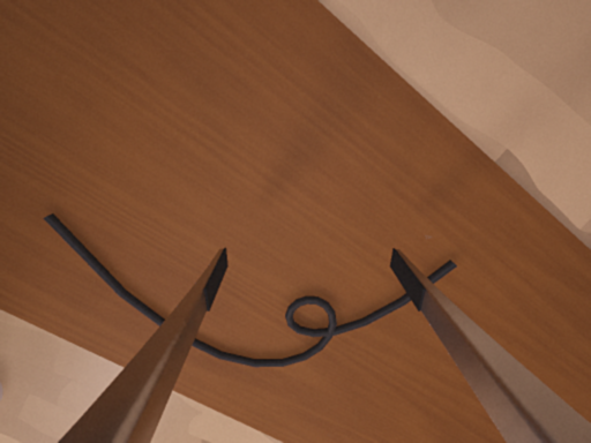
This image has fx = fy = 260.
**Question:** Can you tell how far the spot at (165, 85) is from the camera?
Options: 543 mm | 61 mm | 262 mm | 127 mm
**Answer:** 127 mm

**Question:** Please report the distance between the lens and the spot at (141, 143).
Options: 137 mm | 71 mm
**Answer:** 137 mm

**Question:** Kindly provide the distance between the spot at (98, 89) and the spot at (141, 143).
Options: 30 mm | 61 mm
**Answer:** 30 mm

